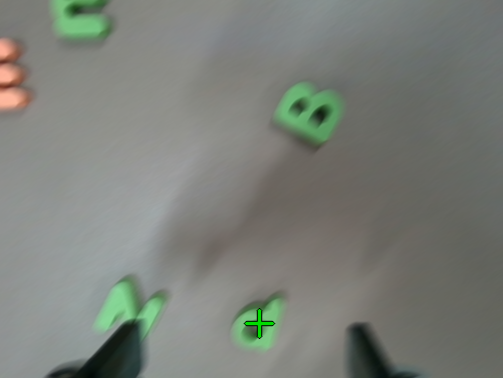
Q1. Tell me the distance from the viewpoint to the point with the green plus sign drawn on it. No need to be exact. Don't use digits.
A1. twenty-one centimetres

